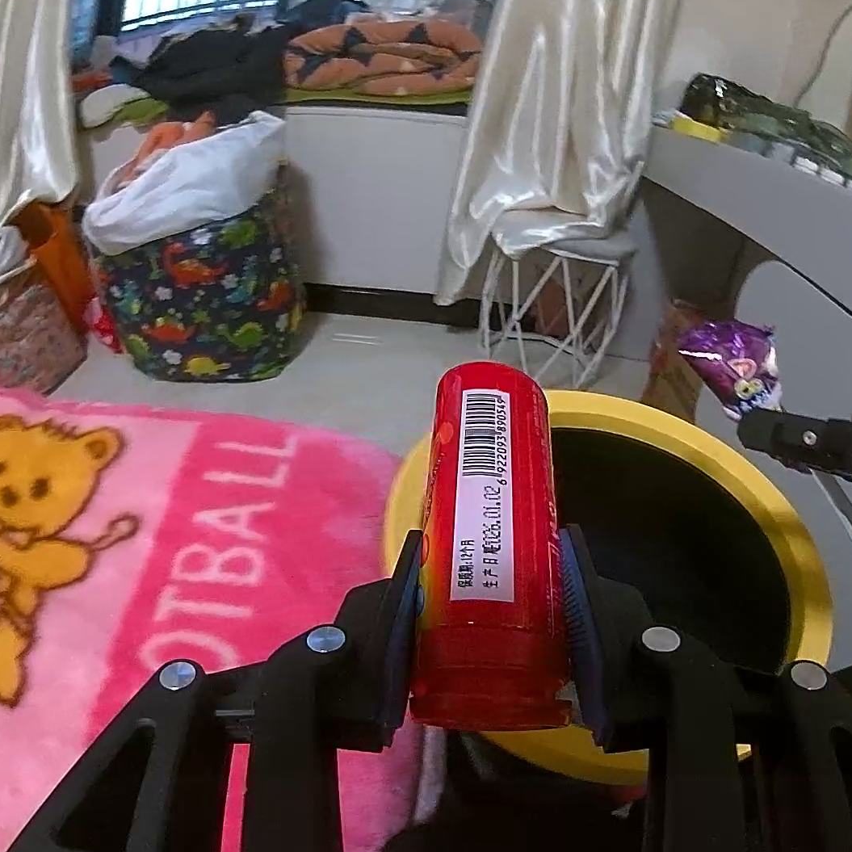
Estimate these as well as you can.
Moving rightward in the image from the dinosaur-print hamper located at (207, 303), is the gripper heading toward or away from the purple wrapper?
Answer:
toward
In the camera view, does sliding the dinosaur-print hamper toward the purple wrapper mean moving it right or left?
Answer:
right
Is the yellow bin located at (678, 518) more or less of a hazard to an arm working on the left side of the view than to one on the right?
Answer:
less
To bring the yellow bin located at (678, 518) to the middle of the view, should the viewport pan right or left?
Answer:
right
